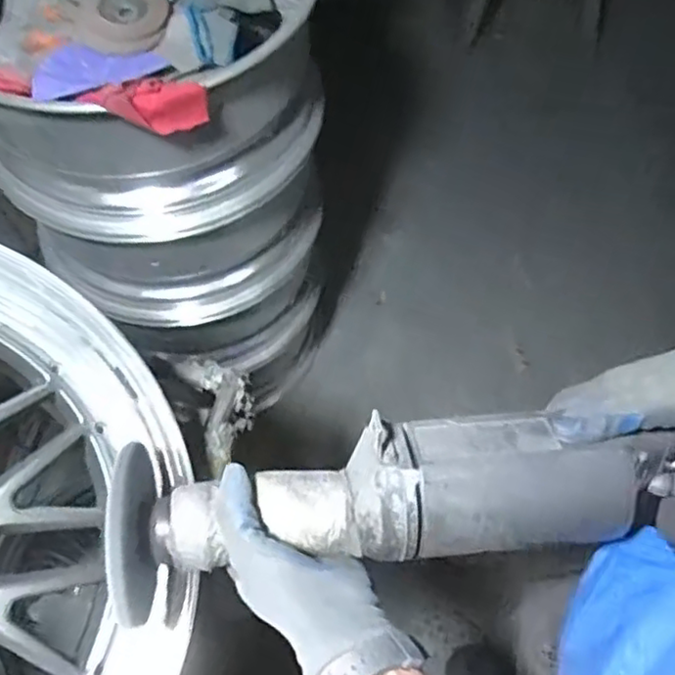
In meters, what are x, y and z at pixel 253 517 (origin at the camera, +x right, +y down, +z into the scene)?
(-0.059, 0.127, 0.467)

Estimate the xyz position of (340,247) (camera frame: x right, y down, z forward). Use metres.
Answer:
(0.008, -0.213, 1.567)

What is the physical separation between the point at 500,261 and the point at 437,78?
23.43 inches

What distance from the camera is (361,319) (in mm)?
1587

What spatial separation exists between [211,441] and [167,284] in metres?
0.418

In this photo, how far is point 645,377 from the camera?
0.477 metres

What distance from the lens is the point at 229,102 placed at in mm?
740

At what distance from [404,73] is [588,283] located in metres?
0.802

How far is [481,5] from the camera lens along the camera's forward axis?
65.95 inches

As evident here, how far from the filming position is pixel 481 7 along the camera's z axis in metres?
1.680

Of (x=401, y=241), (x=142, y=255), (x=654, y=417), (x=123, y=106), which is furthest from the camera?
(x=401, y=241)

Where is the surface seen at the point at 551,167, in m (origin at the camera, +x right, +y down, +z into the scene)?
(0.681, -0.542, 2.109)

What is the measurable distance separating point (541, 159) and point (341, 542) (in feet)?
6.221

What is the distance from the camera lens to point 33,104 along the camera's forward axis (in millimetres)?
672

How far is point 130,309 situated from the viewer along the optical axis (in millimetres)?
1027

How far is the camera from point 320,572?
1.480 ft

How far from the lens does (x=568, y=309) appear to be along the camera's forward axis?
174.2 centimetres

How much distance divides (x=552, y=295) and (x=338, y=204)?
2.002 ft

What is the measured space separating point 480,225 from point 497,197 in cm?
13.7

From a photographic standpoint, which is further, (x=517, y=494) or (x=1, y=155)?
(x=1, y=155)

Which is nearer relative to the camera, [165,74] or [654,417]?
[654,417]

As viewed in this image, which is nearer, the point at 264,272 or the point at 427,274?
the point at 264,272

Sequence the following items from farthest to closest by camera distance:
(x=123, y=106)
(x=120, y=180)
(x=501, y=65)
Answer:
(x=501, y=65), (x=120, y=180), (x=123, y=106)
